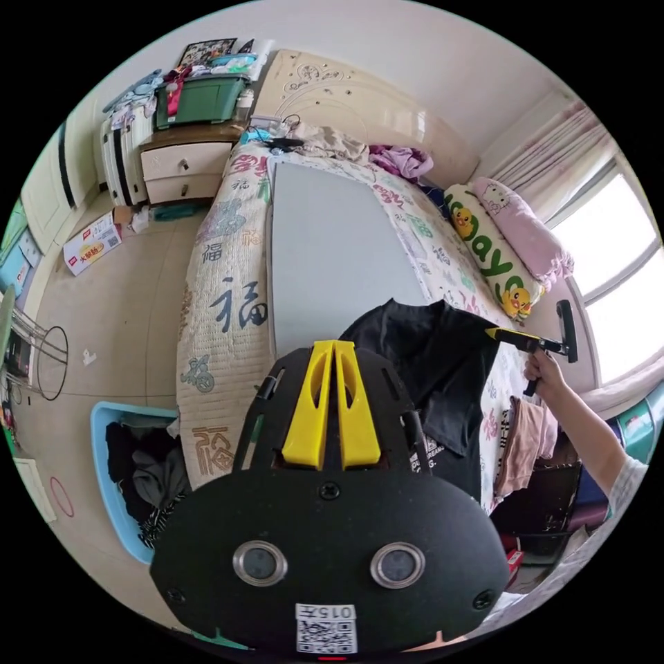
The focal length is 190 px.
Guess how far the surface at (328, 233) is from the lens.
The camera is 0.533 m from the surface at (328, 233).

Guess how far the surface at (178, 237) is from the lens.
The camera is 0.844 m from the surface at (178, 237).

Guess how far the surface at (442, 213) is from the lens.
The camera is 1.179 m from the surface at (442, 213).

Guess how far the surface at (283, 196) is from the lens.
The camera is 0.528 m from the surface at (283, 196).

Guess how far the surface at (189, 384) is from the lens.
The camera is 0.302 m from the surface at (189, 384).

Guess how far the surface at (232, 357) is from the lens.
The camera is 0.342 m from the surface at (232, 357).

